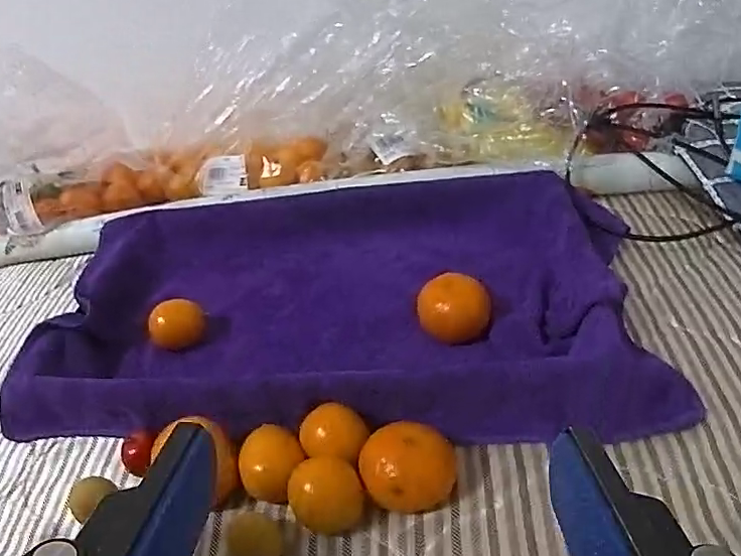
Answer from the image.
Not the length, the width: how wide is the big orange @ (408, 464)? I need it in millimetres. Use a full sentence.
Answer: From the image, the width of the big orange @ (408, 464) is estimated at 42 millimetres.
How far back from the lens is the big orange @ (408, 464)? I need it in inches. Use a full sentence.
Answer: From the lens, the big orange @ (408, 464) is about 9.9 inches away.
